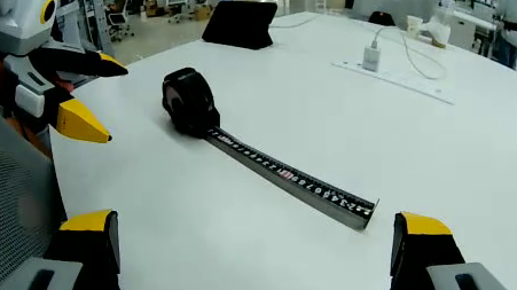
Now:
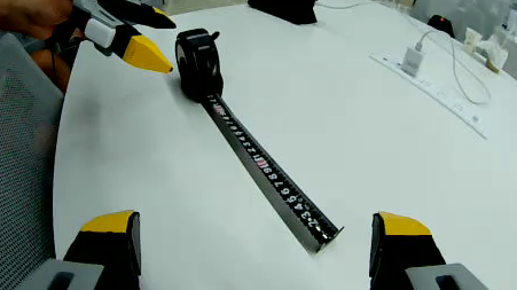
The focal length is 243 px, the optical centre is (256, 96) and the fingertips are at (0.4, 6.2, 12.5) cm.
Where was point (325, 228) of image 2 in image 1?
[364, 207]
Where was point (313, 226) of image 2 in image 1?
[353, 209]
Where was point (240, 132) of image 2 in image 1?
[254, 154]
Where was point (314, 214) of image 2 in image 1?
[350, 200]
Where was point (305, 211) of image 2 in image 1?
[341, 200]
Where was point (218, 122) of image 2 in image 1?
[227, 151]
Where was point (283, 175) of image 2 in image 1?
[310, 179]
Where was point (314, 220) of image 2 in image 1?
[352, 204]
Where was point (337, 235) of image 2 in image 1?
[375, 208]
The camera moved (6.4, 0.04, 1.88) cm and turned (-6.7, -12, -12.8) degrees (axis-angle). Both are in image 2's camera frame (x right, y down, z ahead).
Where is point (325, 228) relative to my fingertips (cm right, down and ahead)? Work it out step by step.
Match in image 1: (364, 207)
Lens distortion: too large to triangulate
Depth by eye ≈ 17.2 cm
Right of the camera ≈ 5.6 cm
Down from the camera ≈ 10.8 cm
Offset = (right, down, depth) − fingertips = (5.6, 10.8, 17.2) − (0.4, 6.2, 12.5) = (5.2, 4.6, 4.7) cm
Between the fingers? no
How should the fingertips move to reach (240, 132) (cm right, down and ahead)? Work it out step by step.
Match in image 1: (254, 154)
Lens distortion: small
Corrected for the turn = (254, 154) rotated by (6.7, 12, 12.8) degrees = (295, 129)
Parallax in x = 295 − 240 = 55 px
Pixels from centre = 295 − 256 = 39 px
Depth = (focal length × move right − pixels from centre × move ahead) ÷ parallax = (243 × 6.4 − 39 × 1.88) ÷ 55 = (1555.2 − 73.32) ÷ 55 = 1481.88 ÷ 55 = 26.9 cm
Right of the camera = (x − centre x) × depth ÷ focal length = (240 − 256) × 26.9 ÷ 243 = -1.8 cm
Down from the camera = (y − centre y) × depth ÷ focal length = (132 − 96) × 26.9 ÷ 243 = 4.0 cm
Offset = (right, down, depth) − fingertips = (-1.8, 4.0, 26.9) − (0.4, 6.2, 12.5) = (-2.2, -2.2, 14.4) cm
Between the fingers? no
